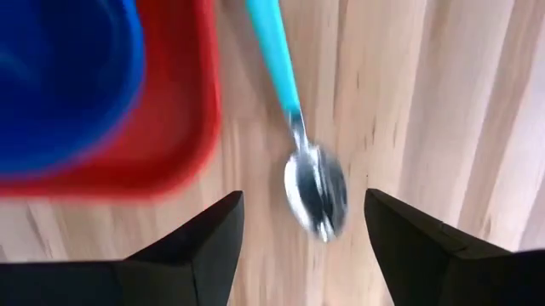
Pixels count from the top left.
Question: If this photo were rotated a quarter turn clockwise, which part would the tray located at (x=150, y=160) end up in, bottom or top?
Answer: top

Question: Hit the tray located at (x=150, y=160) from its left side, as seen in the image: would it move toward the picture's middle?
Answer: yes

